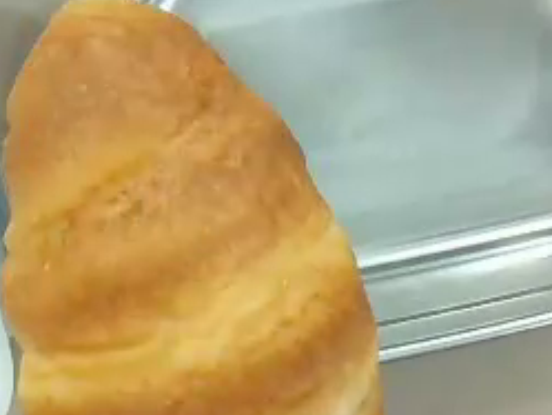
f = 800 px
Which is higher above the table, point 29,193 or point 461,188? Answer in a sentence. The one that's higher is point 29,193.
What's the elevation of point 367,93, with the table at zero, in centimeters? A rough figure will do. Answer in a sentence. Measured up from the table, point 367,93 is at 0 cm.
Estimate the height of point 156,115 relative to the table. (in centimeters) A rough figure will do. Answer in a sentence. Measured up from the table, point 156,115 is at 17 cm.
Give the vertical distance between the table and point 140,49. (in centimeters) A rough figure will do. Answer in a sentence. Relative to the table, the height of point 140,49 is 16 cm.
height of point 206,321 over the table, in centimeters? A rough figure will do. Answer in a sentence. Measured up from the table, point 206,321 is at 17 cm.
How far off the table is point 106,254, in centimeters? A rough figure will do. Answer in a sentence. Point 106,254 is 17 cm above the table.
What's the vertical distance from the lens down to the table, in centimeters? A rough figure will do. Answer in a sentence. The lens's height over the table is 26 cm.
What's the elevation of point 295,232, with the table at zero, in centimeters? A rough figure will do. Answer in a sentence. Point 295,232 is 17 cm above the table.
